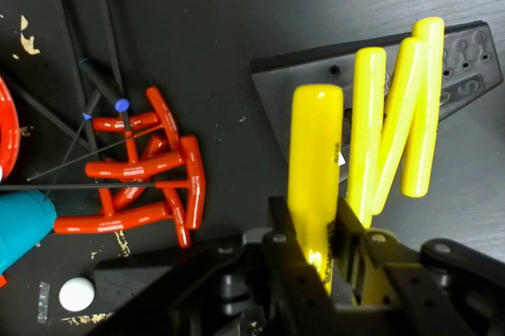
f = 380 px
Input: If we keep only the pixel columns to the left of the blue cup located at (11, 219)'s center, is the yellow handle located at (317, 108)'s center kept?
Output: no
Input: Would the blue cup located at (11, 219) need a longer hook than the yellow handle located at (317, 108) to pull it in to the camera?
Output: yes
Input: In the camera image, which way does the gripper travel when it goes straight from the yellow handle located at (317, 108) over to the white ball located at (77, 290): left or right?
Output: left
